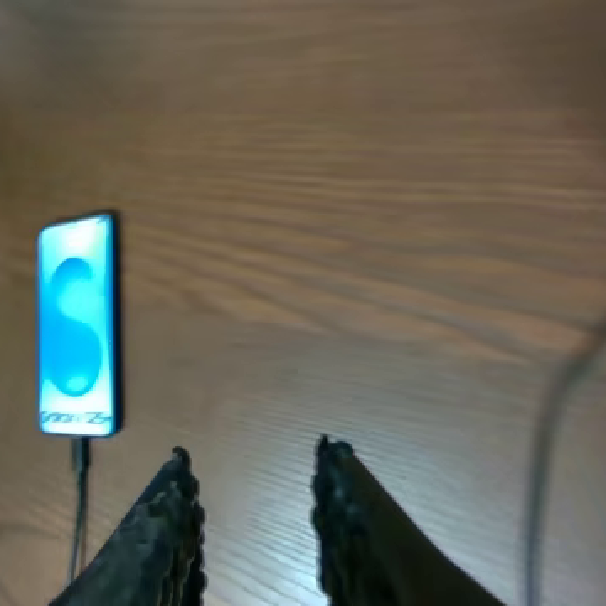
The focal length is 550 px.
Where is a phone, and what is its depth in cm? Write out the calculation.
Pixel: (81, 394)
Edge pixels: (77, 218), (81, 435)
Span in pixels = sqrt((81 - 77)**2 + (435 - 218)**2) = 217 px
Physical span ~ 15.7 cm
Depth = focal length * physical span / span in pixels = 550 * 15.7 / 217 = 39.8 cm
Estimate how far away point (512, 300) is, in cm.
27.2
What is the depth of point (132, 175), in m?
0.392
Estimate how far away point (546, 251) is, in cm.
26.6
